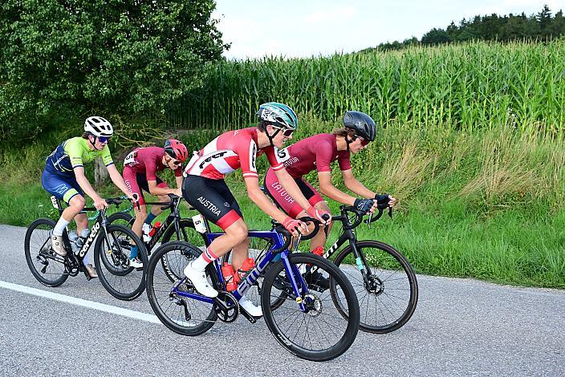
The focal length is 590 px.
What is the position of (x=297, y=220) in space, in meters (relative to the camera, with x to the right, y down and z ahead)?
(0.11, 0.25, 4.56)

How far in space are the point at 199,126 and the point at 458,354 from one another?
16292 millimetres

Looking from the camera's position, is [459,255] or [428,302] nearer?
[428,302]

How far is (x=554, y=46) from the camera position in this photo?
15.6 meters

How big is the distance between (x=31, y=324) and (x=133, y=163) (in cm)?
311

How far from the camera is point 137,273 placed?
7320 millimetres

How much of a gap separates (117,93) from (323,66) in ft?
19.0

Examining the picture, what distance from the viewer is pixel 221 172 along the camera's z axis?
5.27 metres

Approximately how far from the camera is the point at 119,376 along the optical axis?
4.32 metres

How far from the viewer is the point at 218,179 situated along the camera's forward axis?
5.38 meters

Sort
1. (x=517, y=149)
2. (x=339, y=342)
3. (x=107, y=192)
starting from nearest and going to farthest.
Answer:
(x=339, y=342) < (x=517, y=149) < (x=107, y=192)

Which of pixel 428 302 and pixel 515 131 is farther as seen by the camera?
pixel 515 131

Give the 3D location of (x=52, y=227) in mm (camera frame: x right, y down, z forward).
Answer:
(-2850, 482, 7352)

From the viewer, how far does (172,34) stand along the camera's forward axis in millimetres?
15766

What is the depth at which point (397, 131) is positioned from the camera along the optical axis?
563 inches

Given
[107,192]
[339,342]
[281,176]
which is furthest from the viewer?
[107,192]

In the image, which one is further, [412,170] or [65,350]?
[412,170]

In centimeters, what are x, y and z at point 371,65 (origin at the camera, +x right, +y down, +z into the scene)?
(247, -340, 1636)

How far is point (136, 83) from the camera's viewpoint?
578 inches

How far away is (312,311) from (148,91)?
439 inches

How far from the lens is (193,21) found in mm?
16172

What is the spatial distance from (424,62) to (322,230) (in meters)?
10.7

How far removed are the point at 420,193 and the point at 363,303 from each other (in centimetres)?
660
